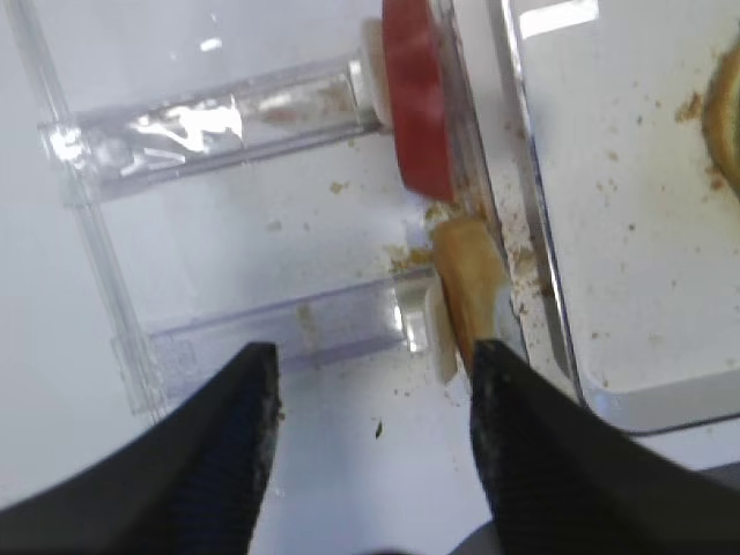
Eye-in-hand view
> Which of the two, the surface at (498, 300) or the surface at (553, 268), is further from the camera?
the surface at (553, 268)
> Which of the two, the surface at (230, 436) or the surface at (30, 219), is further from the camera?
the surface at (30, 219)
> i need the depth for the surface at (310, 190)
roughly 25.7 cm
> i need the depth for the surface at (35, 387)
roughly 27.3 cm
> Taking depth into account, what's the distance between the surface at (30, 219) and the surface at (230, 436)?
roughly 22.2 cm
